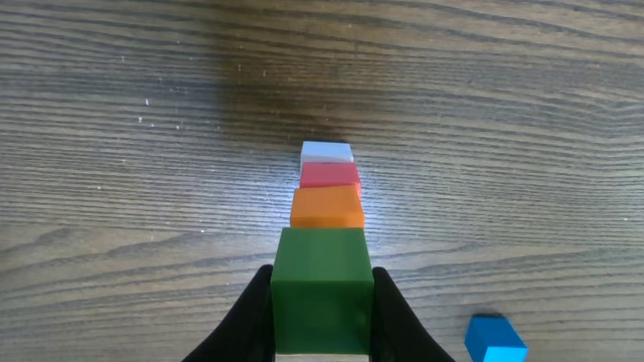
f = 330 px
### What distance is the small blue cube located at (495,337) from the camera at, in inches? Number only.
8.4

### What distance is the green plastic-looking cube located at (322,287) from the camera at, in inches? Number only.
3.4

### What distance is point (208,115) from the camera at, in inches? Number only.
7.0

### What distance is point (174,215) from the camera at, in inches? Number only.
7.9

